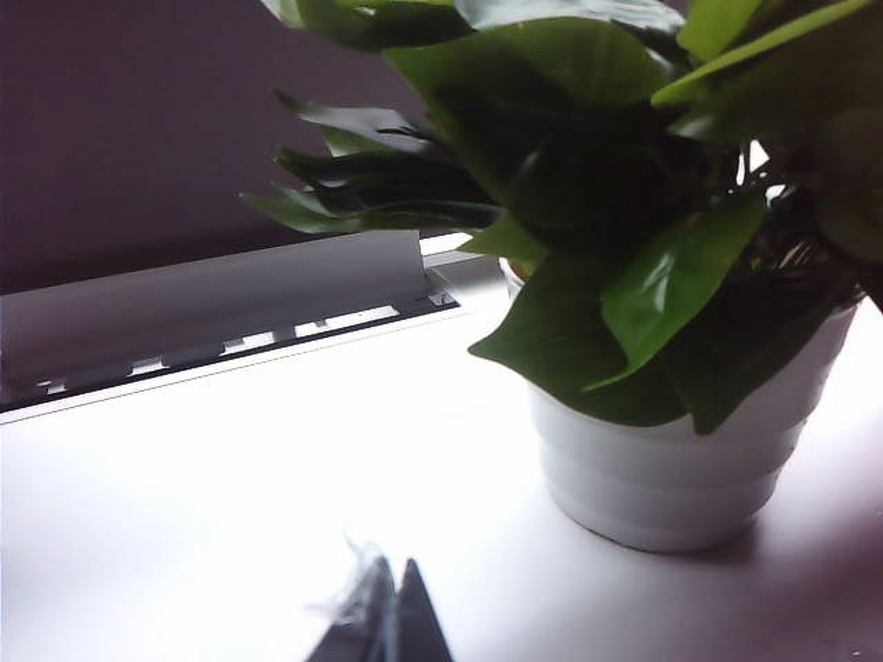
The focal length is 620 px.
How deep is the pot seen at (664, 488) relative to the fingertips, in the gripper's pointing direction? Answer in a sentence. Looking down the gripper's axis, the fingertips are behind the pot by 14.9cm.
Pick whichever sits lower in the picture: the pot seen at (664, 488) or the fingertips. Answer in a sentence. The fingertips are lower in the picture.
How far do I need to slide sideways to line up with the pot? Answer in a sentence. The sideways correction needed to align the end effector with the pot is 10.2cm to the right.
